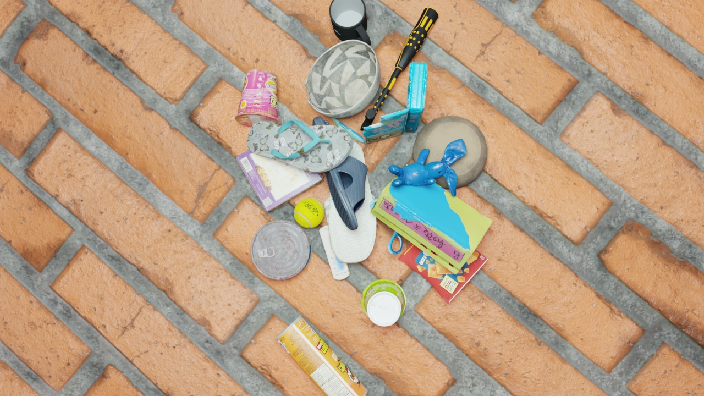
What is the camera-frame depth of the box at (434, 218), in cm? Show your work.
Opposite edges: (384, 186), (476, 248)
Actual size across the view ≈ 22.9 cm
Size in the image = √((476 − 384)² + (248 − 186)²) = 111 px
Focal length ≈ 500 px
Depth = focal length × actual size ÷ size in the image = 500 × 22.9 ÷ 111 = 103.2 cm
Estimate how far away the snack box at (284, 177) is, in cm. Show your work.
Opposite edges: (263, 206), (319, 173)
Actual size across the view ≈ 14.6 cm
Size in the image = √((319 − 263)² + (206 − 173)²) = 65 px
Depth = focal length × actual size ÷ size in the image = 500 × 14.6 ÷ 65 = 112.3 cm
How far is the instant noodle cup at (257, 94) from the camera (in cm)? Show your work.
Opposite edges: (251, 69), (251, 126)
Actual size across the view ≈ 12.5 cm
Size in the image = 126 − 69 = 57 px
Depth = focal length × actual size ÷ size in the image = 500 × 12.5 ÷ 57 = 109.6 cm
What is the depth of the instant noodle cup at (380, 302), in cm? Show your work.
Opposite edges: (383, 279), (383, 326)
Actual size across the view ≈ 10.1 cm
Size in the image = 326 − 279 = 47 px
Depth = focal length × actual size ÷ size in the image = 500 × 10.1 ÷ 47 = 107.4 cm
